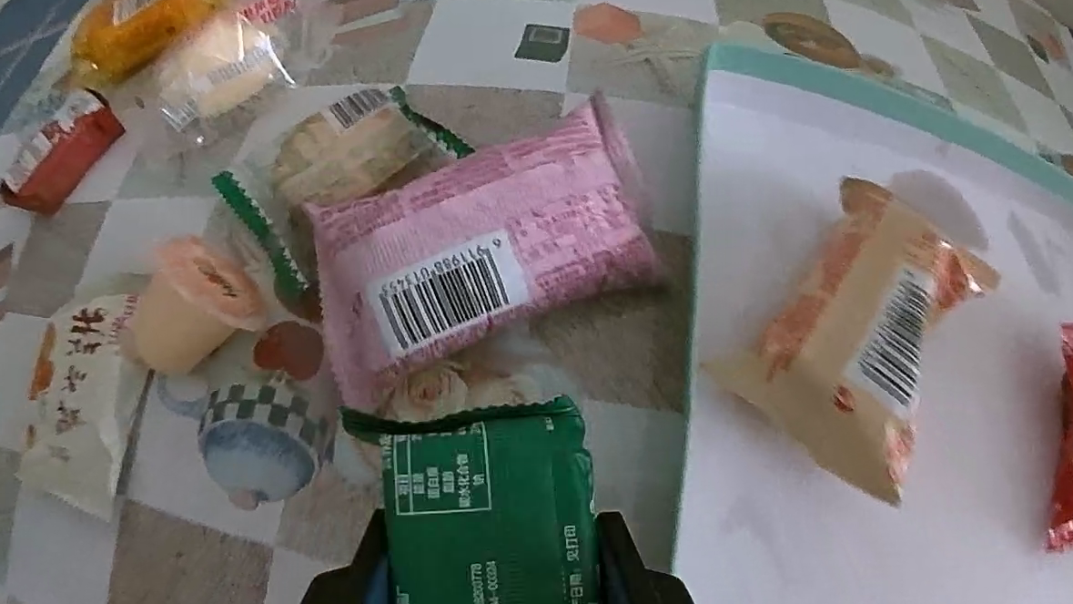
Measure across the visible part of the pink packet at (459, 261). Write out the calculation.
Actual size ≈ 9.9 cm
Edge pixels: (324, 312), (640, 194)
Apparent size = √((640 − 324)² + (312 − 194)²) = 337 px
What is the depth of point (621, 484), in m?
0.158
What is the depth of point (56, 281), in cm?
20.3
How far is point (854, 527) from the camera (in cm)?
14.3
